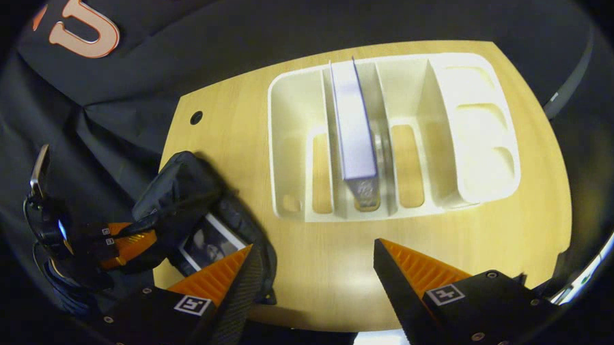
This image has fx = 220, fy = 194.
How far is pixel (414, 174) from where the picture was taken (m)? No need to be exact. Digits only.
0.35
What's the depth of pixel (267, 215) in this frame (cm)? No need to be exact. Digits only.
43
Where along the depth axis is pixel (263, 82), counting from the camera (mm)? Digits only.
565
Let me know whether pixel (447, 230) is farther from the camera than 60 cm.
no
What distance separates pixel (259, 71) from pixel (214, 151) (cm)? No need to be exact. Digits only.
31
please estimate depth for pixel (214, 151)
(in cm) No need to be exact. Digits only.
55
